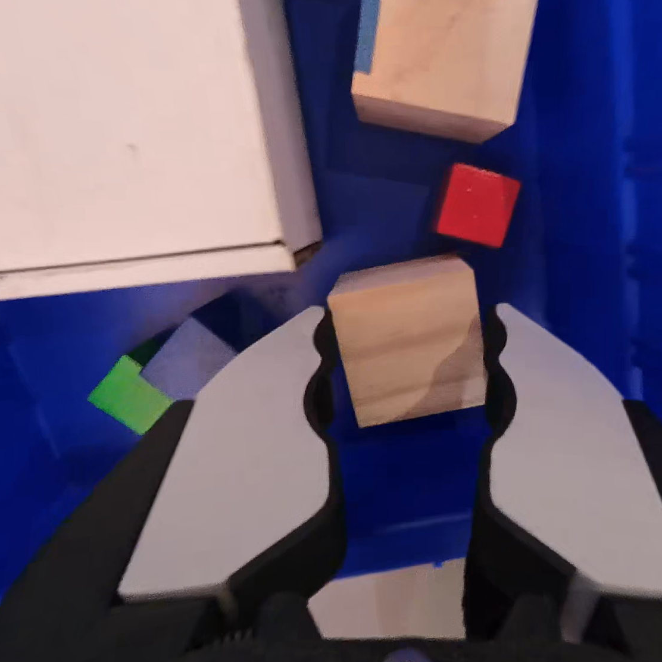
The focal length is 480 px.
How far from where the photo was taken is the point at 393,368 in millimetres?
130

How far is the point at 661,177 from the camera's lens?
90mm

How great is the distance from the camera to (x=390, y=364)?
0.13 m

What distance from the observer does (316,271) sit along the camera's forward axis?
16.5 cm

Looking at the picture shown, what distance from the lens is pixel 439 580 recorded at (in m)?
0.19

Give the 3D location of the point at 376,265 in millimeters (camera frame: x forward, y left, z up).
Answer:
(162, -17, 22)

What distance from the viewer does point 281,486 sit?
0.08 m

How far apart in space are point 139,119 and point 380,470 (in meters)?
0.12

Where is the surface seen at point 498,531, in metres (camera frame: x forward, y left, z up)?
(0.066, -0.025, -0.029)

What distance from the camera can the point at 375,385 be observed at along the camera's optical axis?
5.17 inches

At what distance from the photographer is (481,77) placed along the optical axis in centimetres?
10.9

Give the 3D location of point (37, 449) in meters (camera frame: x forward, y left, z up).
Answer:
(0.183, 0.097, -0.041)

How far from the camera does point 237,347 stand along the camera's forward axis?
0.496 ft
